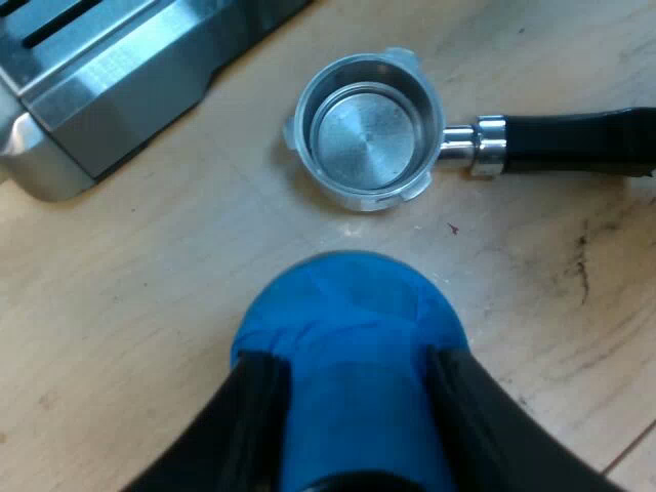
**Question:** Find how much deeper the holder at column 369, row 133 is than the tamper at column 349, row 343 in this image. No need to be exact.
**Answer:** I'd say 6 in.

**Question:** Is the point at column 291, row 353 more remote from the camera than the point at column 174, row 400? Return a boolean.
**Answer:** false

**Question:** how far away is the point at column 322, row 300 from the camera in this shot
No need to be exact.
**Answer:** 5 in.

**Question:** Find the distance between the point at column 452, row 114 and the camera. No need to be exact.
**Answer:** The point at column 452, row 114 sits about 11 in away.

